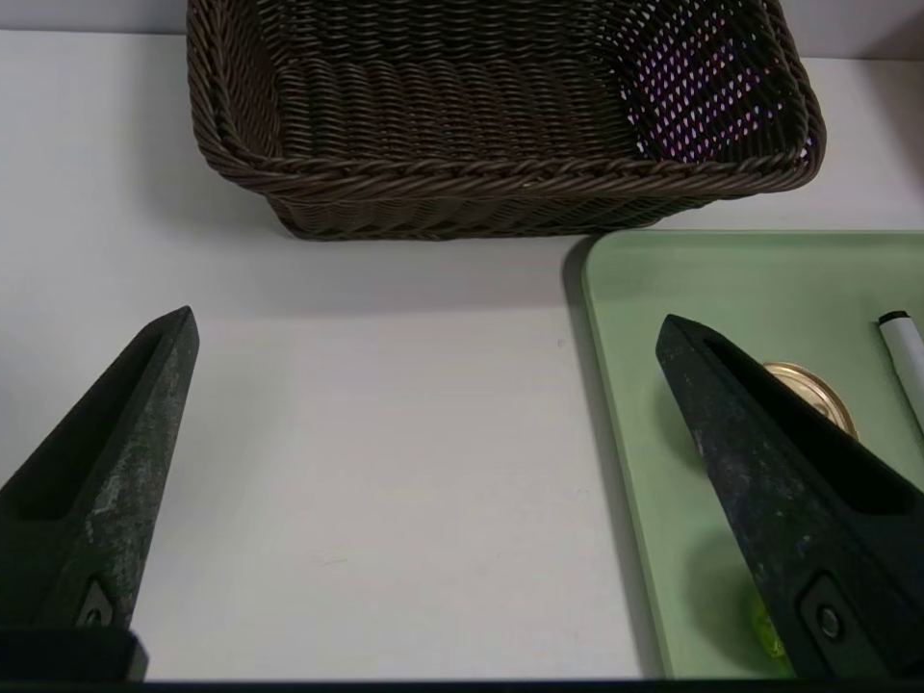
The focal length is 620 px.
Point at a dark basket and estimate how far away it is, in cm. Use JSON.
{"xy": [423, 118], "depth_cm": 39.8}
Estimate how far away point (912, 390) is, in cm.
34.7
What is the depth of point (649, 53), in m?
0.399
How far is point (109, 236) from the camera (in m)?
0.349
